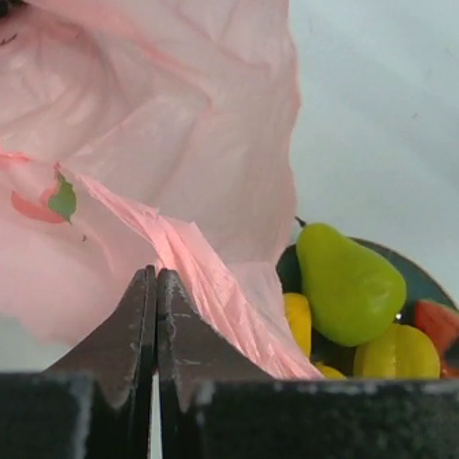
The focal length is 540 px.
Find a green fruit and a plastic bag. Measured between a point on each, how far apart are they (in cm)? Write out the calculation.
Green fruit: pixel (354, 289), depth ≈ 36.7 cm
Plastic bag: pixel (95, 113), depth ≈ 43.9 cm
Gap across the image ≈ 23.1 cm
Depth gap = 43.9 - 36.7 = 7.2 cm
Total distance = √(gap across the image² + depth gap²) = √(23.1² + 7.2²) = 24.2 cm
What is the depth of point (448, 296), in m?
0.429
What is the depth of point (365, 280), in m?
0.368
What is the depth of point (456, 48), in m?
0.573
